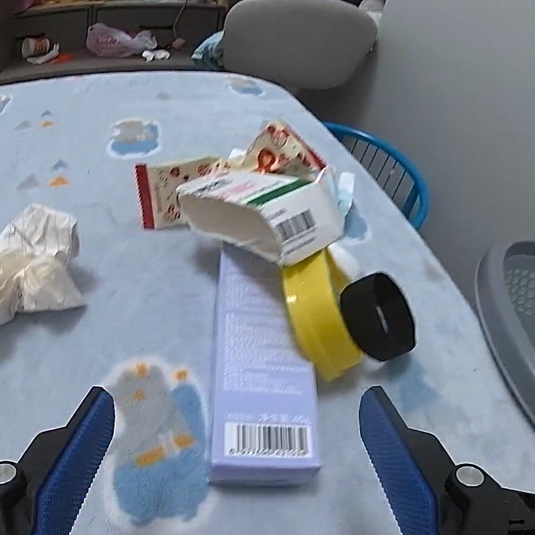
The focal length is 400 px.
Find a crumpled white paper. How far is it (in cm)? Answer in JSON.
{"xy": [17, 275], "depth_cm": 18.2}
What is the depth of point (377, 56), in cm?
76.9
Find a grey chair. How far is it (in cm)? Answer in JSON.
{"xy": [299, 38], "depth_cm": 67.7}
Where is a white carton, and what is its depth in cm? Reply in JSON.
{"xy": [267, 214], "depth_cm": 16.1}
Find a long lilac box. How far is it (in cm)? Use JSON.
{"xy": [264, 377], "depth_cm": 16.3}
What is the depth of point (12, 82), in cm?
85.4
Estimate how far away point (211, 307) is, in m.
0.227
